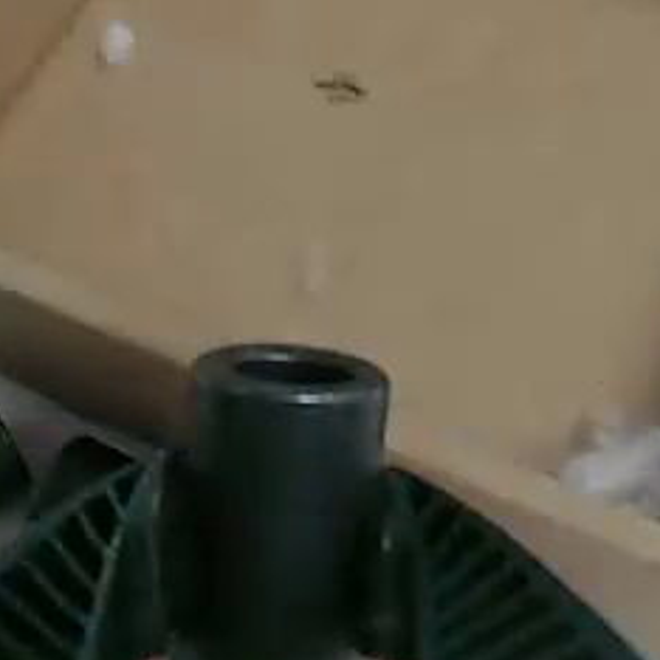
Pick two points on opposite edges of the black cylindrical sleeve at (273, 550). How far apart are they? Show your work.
Physical size ~ 2.1 cm
Opposite edges: (162, 534), (366, 564)
Size in pixels = sqrt((366 - 162)**2 + (564 - 534)**2) = 206 px
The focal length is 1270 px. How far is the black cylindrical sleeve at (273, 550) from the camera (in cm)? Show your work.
Depth = focal length * physical size / size in pixels = 1270 * 2.1 / 206 = 12.9 cm
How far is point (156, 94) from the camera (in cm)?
25.6
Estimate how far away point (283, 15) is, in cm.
26.7
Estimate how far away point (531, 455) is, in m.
0.219
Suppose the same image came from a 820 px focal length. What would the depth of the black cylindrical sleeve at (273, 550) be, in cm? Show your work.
Depth = focal length * physical size / size in pixels = 820 * 2.1 / 206 = 8.4 cm
